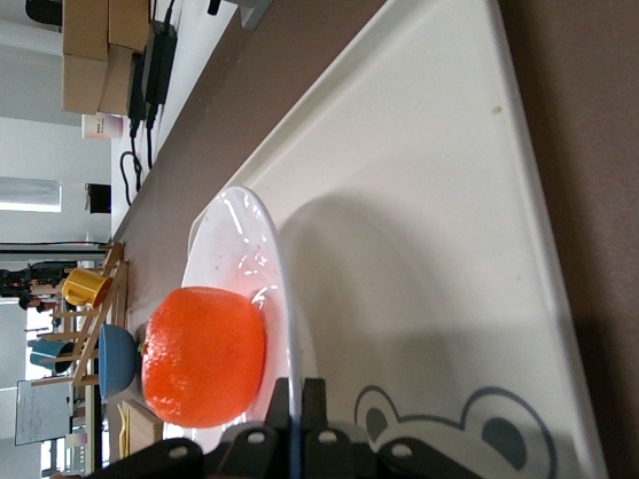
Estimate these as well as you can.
How long would a straight line from pixel (130, 296) to pixel (306, 80) be? Give it in centimeters. Write numbers in words. Answer: seventy-seven centimetres
How far from pixel (324, 371) is pixel (178, 198)? Give it in centimeters. Write numbers in words. Answer: thirty-eight centimetres
Determine whether pixel (324, 371) is positioned at a distance of less than 44 centimetres from the camera. Answer: yes
What's the distance from my viewpoint to pixel (130, 296)? Give it in centimeters. Write numbers in words. Answer: ninety centimetres
I need to know: is pixel (178, 198) nearer the camera than pixel (306, 80) is? Answer: no
